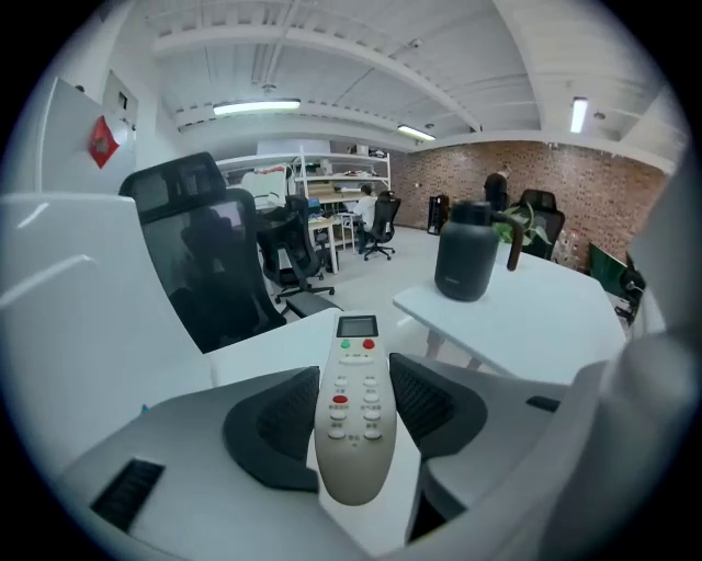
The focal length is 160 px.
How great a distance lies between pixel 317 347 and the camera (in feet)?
0.807

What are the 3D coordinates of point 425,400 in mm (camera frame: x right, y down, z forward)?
(33, 58, 63)

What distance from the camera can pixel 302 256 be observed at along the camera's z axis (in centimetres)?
128.8

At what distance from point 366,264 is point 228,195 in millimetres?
2353

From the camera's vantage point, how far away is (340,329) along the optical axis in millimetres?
117

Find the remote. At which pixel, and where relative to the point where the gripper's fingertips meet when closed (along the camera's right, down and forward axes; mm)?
[353,373], offset (-8, 6, -17)

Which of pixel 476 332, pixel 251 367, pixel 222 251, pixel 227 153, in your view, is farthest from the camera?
pixel 227 153

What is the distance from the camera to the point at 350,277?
229.5 cm

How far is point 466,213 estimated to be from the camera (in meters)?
0.286

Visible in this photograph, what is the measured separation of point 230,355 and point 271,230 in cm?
112.5

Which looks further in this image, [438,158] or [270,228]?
[438,158]

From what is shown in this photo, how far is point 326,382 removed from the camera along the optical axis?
0.285 feet

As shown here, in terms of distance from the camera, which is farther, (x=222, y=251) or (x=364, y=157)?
(x=364, y=157)

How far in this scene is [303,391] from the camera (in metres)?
0.075

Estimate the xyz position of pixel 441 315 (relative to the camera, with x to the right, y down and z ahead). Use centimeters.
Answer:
(18.1, 7.8, 31.1)

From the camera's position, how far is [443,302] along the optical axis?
13.60 inches

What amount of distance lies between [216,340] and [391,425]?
676mm

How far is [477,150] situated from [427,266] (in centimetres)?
359.7
